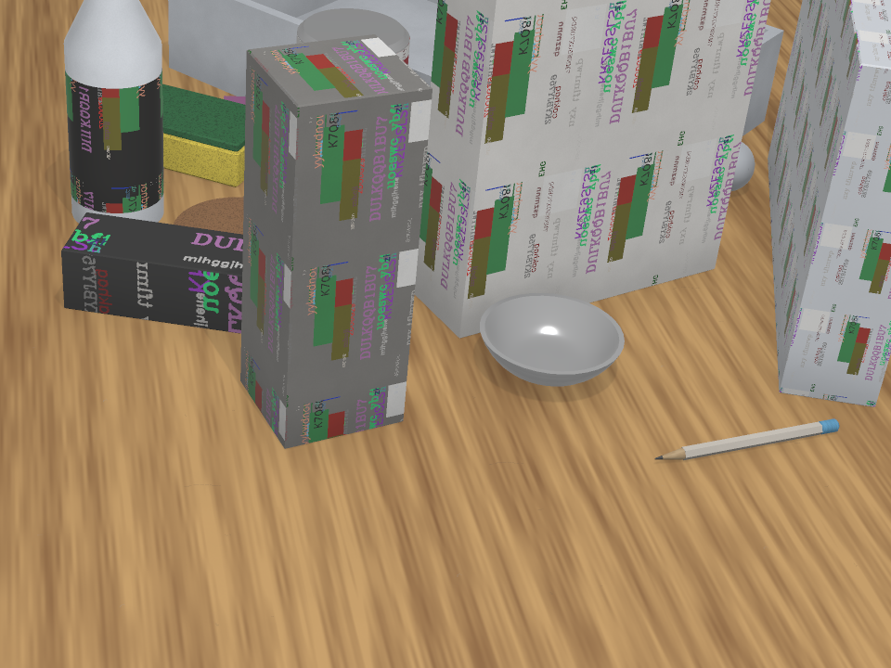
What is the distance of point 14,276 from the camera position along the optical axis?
3.195 ft

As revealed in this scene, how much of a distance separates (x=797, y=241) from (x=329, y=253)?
1.020 feet

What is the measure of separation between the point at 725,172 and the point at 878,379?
0.17 meters

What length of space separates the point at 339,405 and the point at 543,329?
16.1cm

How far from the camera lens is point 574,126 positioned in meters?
0.92

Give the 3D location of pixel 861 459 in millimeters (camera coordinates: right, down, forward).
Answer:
(231, 70, 893)

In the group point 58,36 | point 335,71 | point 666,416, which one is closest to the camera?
point 335,71

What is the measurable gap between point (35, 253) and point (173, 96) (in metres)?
0.18

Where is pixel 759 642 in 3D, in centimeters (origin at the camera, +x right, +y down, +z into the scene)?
(14.9, 14.7, 76.5)

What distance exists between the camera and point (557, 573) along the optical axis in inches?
31.24

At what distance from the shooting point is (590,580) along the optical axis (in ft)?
2.60

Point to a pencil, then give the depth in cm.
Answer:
[753, 440], 88.9 cm

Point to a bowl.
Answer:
(551,338)

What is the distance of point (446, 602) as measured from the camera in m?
0.77

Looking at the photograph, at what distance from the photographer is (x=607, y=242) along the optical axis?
98.3 centimetres

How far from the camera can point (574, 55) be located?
88.9 cm

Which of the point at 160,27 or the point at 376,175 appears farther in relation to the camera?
the point at 160,27

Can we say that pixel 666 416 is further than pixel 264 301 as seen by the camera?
Yes

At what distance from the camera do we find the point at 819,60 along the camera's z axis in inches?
38.84
